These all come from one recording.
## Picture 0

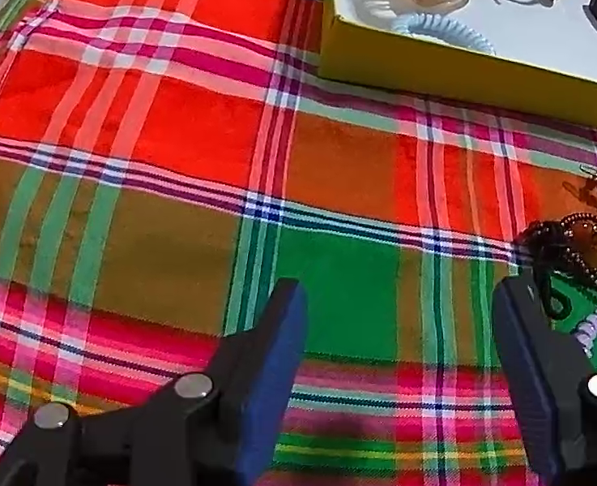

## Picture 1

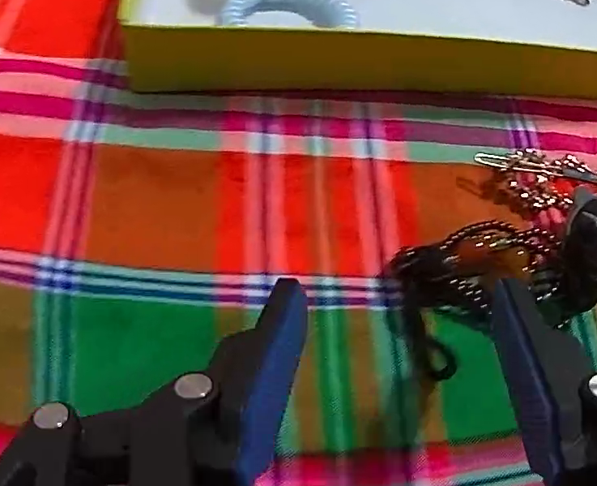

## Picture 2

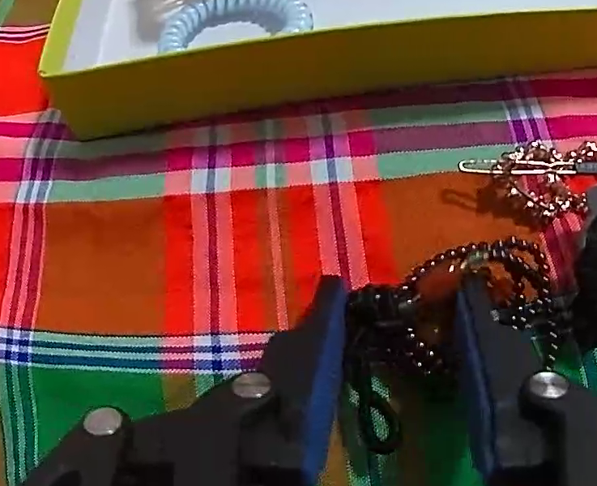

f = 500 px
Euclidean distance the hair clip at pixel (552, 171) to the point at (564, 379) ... 8.1 cm
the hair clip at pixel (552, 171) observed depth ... 13.4 cm
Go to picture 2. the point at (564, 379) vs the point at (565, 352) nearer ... the point at (564, 379)
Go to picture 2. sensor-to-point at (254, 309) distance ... 13.2 cm
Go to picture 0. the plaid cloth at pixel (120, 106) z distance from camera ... 18.0 cm
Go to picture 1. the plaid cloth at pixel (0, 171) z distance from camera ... 14.9 cm
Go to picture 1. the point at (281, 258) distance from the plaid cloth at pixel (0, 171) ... 10.2 cm
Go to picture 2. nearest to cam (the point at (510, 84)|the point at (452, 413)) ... the point at (452, 413)
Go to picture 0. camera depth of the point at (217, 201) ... 17.2 cm
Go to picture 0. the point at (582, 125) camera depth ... 22.4 cm
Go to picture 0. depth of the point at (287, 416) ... 14.8 cm
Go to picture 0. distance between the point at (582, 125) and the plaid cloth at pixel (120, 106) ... 22.2 cm
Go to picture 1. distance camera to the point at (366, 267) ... 15.3 cm
